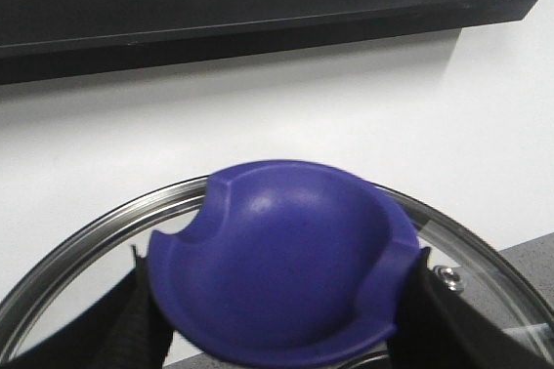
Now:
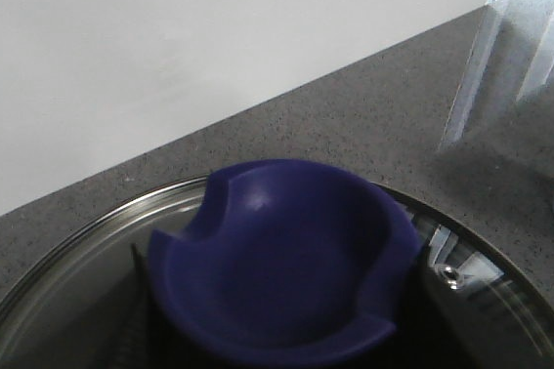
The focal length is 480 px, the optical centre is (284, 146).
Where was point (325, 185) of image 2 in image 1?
moved
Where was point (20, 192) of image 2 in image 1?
hidden
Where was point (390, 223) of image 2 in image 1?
on the gripper
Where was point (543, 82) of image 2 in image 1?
out of view
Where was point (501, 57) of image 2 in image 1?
out of view
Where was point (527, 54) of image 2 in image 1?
out of view
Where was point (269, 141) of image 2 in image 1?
hidden
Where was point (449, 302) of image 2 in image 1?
on the gripper
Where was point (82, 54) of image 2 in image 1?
hidden
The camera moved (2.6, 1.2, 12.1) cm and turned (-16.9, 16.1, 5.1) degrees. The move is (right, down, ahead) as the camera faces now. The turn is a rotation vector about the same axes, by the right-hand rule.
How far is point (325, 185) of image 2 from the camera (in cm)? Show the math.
Match in image 1: it moved, so can't triangulate
Depth ≈ 12.7 cm
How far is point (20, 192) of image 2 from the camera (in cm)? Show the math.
Match in image 1: hidden, so can't triangulate
Depth ≈ 36.9 cm
